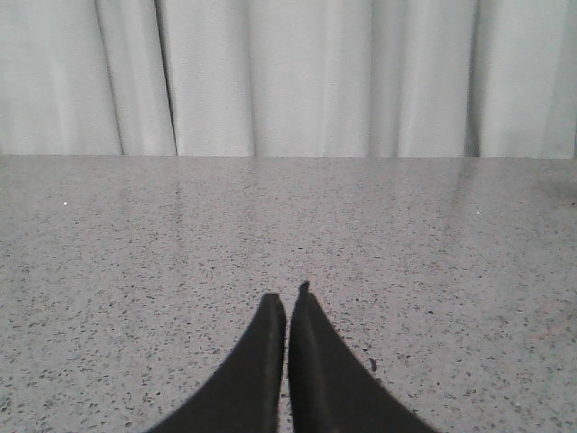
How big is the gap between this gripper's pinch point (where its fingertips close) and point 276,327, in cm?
2.5

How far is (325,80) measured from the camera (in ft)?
1.868

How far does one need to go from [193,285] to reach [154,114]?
0.348 meters

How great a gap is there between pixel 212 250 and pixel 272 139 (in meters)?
0.309

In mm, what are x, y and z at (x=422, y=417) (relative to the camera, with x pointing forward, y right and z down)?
(205, 61, 100)

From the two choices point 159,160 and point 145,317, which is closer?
point 145,317

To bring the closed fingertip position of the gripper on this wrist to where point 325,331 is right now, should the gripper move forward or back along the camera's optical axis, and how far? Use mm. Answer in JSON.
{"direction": "back", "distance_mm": 25}

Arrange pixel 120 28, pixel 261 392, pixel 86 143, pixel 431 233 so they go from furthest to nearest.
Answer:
pixel 86 143 > pixel 120 28 > pixel 431 233 > pixel 261 392

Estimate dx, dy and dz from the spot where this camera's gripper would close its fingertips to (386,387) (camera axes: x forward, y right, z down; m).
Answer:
(0.106, 0.049, 0.061)

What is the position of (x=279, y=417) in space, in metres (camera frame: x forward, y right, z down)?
(0.206, -0.004, 0.100)

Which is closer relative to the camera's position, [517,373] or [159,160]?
[517,373]

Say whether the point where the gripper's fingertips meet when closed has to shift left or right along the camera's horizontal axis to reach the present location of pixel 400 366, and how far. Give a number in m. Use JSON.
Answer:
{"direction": "right", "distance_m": 0.059}

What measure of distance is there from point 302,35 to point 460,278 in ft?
1.286

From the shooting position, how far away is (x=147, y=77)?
57.1cm

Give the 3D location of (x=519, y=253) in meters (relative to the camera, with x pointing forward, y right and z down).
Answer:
(0.355, 0.183, 0.043)

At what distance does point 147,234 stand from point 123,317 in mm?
116

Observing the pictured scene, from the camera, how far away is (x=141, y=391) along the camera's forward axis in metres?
0.219

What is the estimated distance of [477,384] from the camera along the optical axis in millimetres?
224

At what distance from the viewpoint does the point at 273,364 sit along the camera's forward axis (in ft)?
0.260

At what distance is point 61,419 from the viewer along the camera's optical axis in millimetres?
204

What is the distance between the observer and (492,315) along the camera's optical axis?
278mm

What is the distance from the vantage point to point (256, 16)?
23.00 inches

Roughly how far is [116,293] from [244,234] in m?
0.119

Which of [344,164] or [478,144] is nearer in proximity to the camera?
[344,164]

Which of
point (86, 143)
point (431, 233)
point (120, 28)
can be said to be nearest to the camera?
point (431, 233)

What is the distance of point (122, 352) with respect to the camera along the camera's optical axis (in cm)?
24.5

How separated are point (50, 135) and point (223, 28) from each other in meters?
0.276
